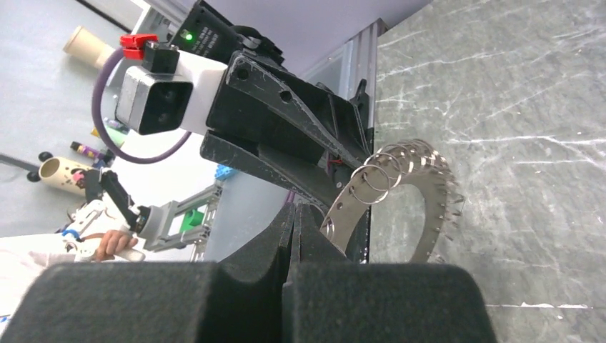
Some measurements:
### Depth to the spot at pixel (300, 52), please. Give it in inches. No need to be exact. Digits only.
30

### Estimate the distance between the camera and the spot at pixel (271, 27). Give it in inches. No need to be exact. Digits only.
28

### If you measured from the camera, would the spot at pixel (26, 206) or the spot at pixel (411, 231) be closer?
spot at pixel (411, 231)

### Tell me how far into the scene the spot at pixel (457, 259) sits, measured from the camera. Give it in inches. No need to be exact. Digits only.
13

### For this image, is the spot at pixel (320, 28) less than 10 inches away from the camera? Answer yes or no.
No

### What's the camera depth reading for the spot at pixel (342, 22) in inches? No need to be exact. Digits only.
27

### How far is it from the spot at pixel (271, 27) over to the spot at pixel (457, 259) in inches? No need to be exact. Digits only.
24

